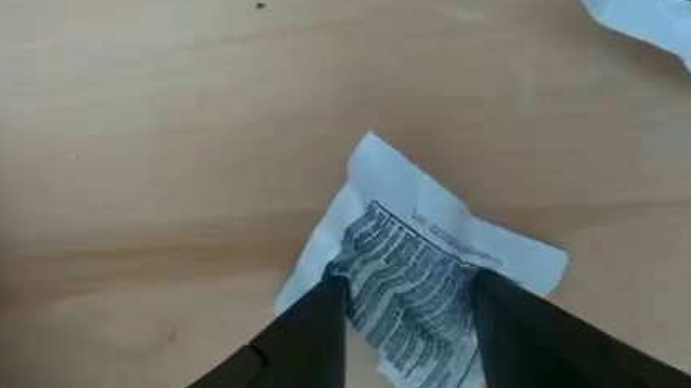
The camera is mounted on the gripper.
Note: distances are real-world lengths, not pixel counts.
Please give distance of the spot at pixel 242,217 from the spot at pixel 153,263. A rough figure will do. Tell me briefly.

They're about 2cm apart.

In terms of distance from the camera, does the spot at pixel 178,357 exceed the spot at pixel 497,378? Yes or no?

yes

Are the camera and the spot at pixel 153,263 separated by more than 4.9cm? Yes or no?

yes

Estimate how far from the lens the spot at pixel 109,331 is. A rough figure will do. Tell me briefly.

11cm or so.

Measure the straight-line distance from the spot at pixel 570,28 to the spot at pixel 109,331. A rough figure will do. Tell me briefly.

They're about 11cm apart.

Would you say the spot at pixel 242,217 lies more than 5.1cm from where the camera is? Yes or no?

yes

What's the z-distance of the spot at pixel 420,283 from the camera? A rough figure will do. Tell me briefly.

It's roughly 11cm from the lens.

